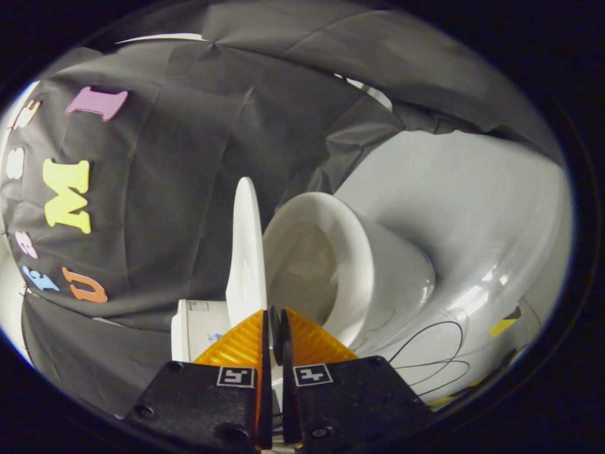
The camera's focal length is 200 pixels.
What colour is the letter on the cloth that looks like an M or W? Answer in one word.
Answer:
Yellow
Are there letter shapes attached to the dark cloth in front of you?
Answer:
Yes, there are.
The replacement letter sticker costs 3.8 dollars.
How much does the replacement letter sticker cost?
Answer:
The replacement letter sticker costs 3.8 dollars.
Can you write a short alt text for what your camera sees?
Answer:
A gripper reaches toward a white toilet with its lid raised, beside a dark cloth with colourful letters on it.
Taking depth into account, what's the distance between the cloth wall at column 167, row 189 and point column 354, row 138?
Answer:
89.5 cm
